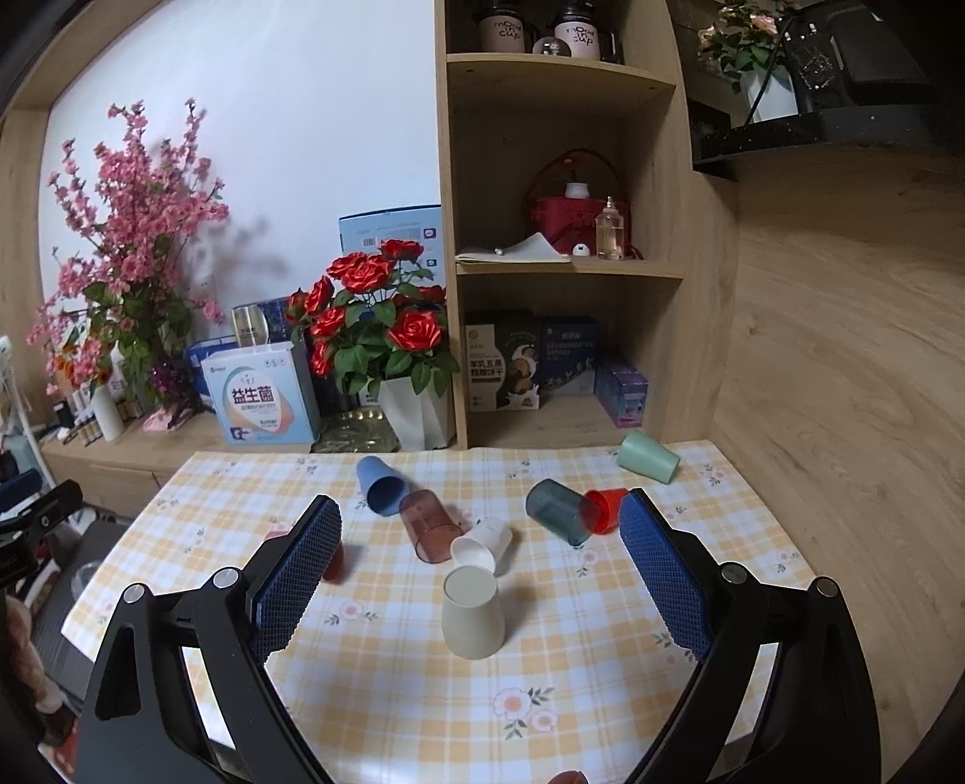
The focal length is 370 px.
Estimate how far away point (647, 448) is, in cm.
60.4
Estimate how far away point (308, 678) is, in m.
0.30
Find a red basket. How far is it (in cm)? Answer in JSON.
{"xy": [567, 221], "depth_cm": 71.9}
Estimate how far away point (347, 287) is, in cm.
53.1
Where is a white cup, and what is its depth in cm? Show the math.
Location: (480, 548)
Endpoints: (457, 537), (507, 548)
Size in pixels = √((507 − 457)² + (548 − 537)²) = 51 px
Real size ≈ 6.6 cm
Distance = focal length × real size / size in pixels = 370 × 6.6 / 51 = 47.9 cm
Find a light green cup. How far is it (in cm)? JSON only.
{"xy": [641, 456], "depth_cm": 60.6}
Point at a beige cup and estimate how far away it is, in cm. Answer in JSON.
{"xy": [474, 624], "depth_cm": 31.6}
